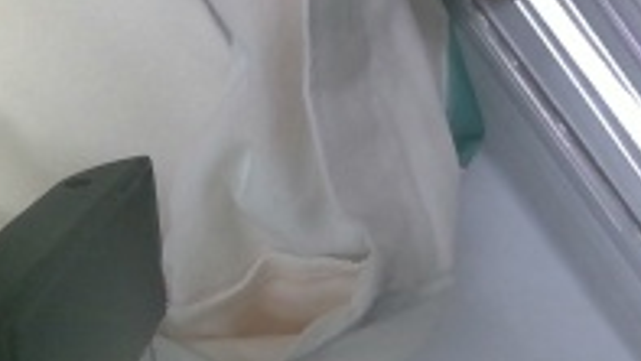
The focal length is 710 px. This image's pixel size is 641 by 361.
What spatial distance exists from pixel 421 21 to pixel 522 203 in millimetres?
86

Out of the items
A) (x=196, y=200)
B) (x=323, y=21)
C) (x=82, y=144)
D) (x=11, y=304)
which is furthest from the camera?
(x=82, y=144)

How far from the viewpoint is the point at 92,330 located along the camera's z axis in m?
0.080

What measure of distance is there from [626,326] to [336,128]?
6.04 inches

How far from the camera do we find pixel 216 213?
199mm

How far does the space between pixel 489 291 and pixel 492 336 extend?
17 millimetres

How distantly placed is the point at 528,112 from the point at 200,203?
0.363 ft

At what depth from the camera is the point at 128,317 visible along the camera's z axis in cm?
8.9

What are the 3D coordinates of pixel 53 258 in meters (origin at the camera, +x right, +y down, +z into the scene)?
(-0.027, 0.008, 0.075)

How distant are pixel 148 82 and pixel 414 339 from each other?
12.2 cm

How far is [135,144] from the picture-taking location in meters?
0.244

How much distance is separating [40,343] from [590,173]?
20.1 cm

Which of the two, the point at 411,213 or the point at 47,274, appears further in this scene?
the point at 411,213

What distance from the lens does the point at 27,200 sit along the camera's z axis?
250 mm

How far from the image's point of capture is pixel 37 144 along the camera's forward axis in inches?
9.70

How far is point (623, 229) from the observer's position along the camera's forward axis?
23.4 cm

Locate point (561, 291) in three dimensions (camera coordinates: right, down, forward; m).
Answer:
(0.084, 0.039, 0.241)

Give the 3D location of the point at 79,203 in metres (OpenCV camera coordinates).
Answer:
(-0.028, 0.003, 0.085)

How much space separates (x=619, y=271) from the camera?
23.8 cm

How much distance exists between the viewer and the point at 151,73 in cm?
23.9

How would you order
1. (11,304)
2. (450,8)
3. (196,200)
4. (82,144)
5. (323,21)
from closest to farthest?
(11,304)
(323,21)
(196,200)
(450,8)
(82,144)

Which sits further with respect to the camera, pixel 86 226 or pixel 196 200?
pixel 196 200

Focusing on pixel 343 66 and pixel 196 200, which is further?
pixel 196 200
